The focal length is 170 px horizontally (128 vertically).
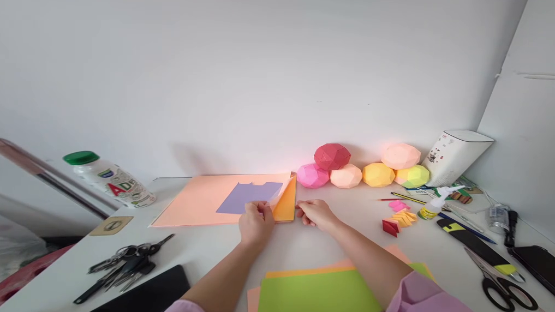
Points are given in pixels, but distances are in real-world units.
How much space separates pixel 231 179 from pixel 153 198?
20.2 centimetres

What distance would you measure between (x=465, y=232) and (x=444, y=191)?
137 mm

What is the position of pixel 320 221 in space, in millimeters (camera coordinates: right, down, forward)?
(85, 174, 330)

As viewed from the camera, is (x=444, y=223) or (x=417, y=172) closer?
(x=444, y=223)

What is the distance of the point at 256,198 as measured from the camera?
49.9cm

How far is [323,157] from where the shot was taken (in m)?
0.41

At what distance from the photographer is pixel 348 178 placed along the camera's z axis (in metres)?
0.44

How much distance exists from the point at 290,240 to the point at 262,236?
0.07 metres

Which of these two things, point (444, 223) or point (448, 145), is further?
point (448, 145)

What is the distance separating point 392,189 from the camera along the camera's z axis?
454 mm

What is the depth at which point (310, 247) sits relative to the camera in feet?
1.07

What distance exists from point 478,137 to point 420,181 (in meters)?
0.19

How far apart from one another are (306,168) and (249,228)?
0.23 m

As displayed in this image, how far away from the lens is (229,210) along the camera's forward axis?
1.521 feet

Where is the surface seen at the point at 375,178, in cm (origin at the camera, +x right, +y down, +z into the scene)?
(27.0, 8.4, 43.6)

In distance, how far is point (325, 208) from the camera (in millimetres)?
354

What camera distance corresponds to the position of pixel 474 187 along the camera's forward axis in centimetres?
41.2

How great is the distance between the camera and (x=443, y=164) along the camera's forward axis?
1.259ft

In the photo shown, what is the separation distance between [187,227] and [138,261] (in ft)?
0.32

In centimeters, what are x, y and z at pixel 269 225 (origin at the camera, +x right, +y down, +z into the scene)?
(-1.4, 18.5, 34.7)
